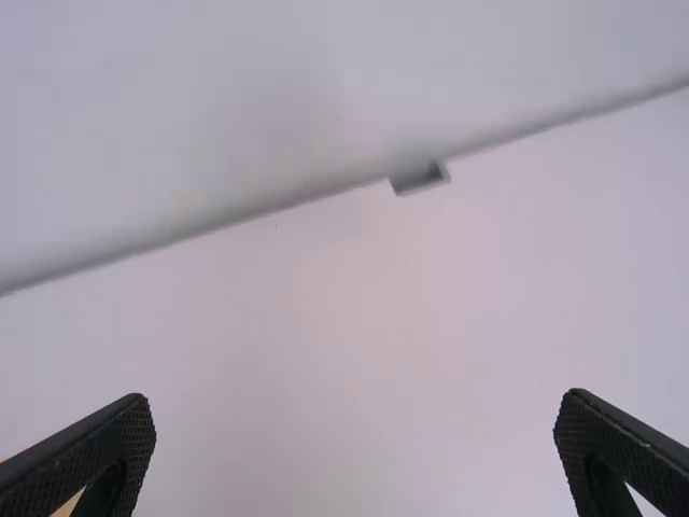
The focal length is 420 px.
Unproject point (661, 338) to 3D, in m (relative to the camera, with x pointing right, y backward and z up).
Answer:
(0.267, -0.360, -0.066)

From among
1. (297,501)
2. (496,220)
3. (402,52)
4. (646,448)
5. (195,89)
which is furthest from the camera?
(496,220)

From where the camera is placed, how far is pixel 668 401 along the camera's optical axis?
1.097ft

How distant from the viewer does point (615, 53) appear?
1.532 ft

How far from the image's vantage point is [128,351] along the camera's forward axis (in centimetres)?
39.2

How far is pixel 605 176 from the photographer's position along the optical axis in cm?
45.9

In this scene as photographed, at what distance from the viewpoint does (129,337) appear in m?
0.399

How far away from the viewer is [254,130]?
0.403 metres

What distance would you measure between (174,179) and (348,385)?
26.3cm

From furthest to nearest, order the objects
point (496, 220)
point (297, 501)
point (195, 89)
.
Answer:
point (496, 220)
point (195, 89)
point (297, 501)

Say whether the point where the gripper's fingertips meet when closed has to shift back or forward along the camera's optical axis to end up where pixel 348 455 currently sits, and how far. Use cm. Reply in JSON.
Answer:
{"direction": "forward", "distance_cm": 23.7}

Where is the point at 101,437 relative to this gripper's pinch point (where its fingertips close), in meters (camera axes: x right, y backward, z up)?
(-0.047, 0.019, 0.002)

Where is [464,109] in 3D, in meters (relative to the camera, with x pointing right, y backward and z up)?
(0.123, -0.464, 0.170)

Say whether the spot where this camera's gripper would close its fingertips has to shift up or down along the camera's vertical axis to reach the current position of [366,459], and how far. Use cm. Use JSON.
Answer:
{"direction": "down", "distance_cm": 12.0}

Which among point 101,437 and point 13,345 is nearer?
point 101,437

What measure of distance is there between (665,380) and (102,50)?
511mm

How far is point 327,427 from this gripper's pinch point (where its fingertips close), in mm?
269

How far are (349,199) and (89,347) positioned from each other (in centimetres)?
29.8

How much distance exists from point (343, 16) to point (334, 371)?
0.297 metres

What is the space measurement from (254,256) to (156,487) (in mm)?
220

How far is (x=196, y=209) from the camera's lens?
0.459 meters

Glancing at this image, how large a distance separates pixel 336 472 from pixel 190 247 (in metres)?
0.274

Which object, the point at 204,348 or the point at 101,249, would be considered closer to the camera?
the point at 204,348

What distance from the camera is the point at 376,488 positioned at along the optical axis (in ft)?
1.042

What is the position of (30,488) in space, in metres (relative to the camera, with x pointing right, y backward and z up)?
(-0.047, -0.061, -0.033)

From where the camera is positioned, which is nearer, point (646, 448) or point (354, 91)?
point (646, 448)

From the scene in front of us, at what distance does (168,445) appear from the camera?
34.5 cm
